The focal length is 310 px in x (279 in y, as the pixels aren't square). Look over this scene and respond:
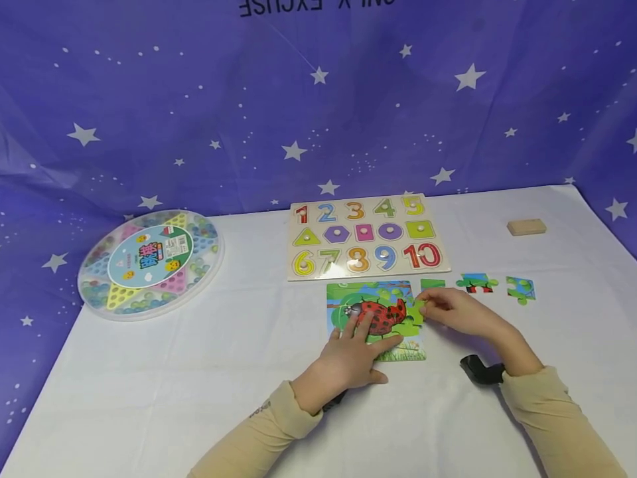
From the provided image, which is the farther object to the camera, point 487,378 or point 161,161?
point 161,161

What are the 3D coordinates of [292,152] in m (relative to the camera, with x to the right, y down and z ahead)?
(-0.048, -0.178, 0.578)

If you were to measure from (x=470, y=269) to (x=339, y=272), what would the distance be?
0.767 feet

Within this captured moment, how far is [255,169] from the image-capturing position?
62.1 cm

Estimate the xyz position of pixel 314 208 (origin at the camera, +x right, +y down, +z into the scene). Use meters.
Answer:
(-0.010, -0.074, 0.684)

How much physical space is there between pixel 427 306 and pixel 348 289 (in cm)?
13.6

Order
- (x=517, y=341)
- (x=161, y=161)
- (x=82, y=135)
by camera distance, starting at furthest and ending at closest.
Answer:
(x=161, y=161) → (x=82, y=135) → (x=517, y=341)

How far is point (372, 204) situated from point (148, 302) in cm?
48.5

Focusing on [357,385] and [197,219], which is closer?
[357,385]

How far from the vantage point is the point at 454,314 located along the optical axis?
1.409 feet

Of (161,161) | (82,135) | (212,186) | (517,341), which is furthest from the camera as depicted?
(212,186)

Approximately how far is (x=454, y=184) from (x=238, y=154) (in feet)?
1.514

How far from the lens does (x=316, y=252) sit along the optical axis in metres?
0.604

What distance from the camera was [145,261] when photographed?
0.608m

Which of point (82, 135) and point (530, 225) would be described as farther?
point (530, 225)

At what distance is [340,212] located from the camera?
26.35 inches

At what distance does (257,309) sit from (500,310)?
403 millimetres

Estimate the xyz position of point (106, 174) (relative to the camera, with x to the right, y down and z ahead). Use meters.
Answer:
(-0.395, -0.134, 0.580)

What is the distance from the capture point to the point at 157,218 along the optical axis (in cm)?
69.2

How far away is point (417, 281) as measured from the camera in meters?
0.549

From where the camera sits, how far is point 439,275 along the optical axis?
554 mm

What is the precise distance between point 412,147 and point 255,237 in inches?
14.51

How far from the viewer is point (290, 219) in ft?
2.193
